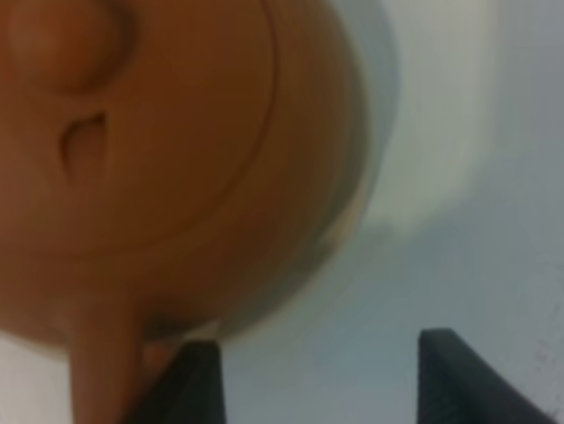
Input: I'd like the distance from the camera to the point at <548, 360>. No need to be exact. Answer in a sentence.
Output: The point at <548, 360> has a depth from the camera of 17 centimetres.
Input: Between the point at <448, 333> and the point at <337, 236>, how much farther out is the latter? No need to be exact. Answer in a sentence.
Output: Taking the point at <448, 333> as the reference, the point at <337, 236> is farther away by 5 centimetres.
Input: How far into the scene is the point at <397, 96>, counting from the camera? No need to be exact. Answer in a sentence.
Output: The photo places the point at <397, 96> at a depth of 17 centimetres.
Input: Estimate the true distance between the point at <408, 347> and the point at <397, 96>. No need to be exact. Answer in a sentence.
Output: The segment joining the point at <408, 347> and the point at <397, 96> has a length of 6 centimetres.
